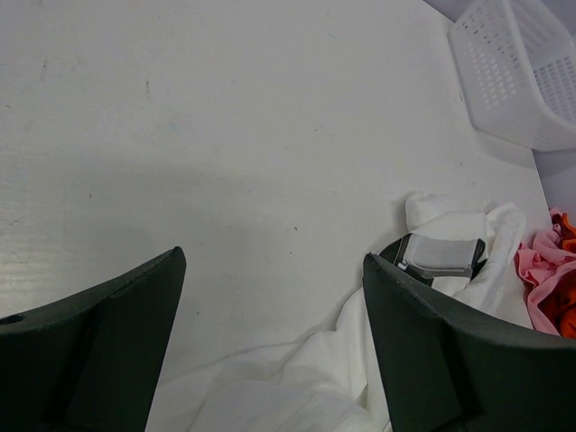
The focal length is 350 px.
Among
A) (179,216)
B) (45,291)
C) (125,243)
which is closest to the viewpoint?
(45,291)

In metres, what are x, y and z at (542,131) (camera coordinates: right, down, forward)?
(0.406, -0.136, 0.561)

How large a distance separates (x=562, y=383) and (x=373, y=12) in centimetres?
54.1

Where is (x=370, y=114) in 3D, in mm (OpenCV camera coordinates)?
(98, -119, 418)

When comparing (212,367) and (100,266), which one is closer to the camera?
(100,266)

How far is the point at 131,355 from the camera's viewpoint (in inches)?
3.97

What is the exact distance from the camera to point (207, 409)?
0.227m

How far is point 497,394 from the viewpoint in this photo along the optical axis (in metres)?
0.057

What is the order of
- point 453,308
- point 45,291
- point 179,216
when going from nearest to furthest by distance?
1. point 453,308
2. point 45,291
3. point 179,216

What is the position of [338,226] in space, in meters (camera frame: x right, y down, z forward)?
(0.048, 0.010, 0.338)

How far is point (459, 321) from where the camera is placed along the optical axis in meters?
0.078

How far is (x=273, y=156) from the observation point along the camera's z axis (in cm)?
31.7

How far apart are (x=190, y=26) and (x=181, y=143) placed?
114 millimetres

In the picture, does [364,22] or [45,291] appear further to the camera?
[364,22]

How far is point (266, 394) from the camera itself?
0.251 metres

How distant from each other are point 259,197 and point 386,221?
6.19 inches

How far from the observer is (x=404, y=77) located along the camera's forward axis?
1.599 ft

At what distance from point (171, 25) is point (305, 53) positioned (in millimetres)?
147

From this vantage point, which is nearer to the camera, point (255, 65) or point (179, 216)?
point (179, 216)

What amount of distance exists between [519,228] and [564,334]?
0.526ft

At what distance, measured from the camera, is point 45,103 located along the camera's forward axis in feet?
0.730

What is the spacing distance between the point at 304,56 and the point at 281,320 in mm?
274

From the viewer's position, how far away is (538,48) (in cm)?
72.3
